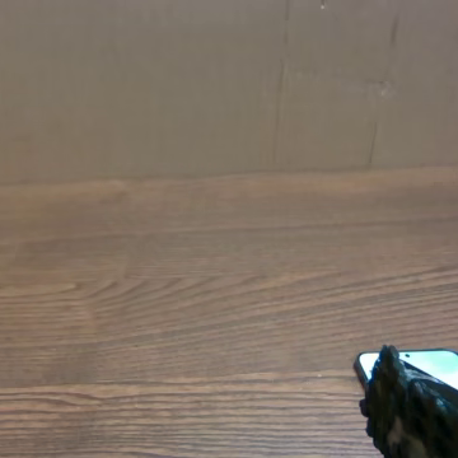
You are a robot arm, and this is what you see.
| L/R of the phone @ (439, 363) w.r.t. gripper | right |
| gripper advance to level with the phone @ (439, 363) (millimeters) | 150 |
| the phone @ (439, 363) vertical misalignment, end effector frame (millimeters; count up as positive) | -141 |
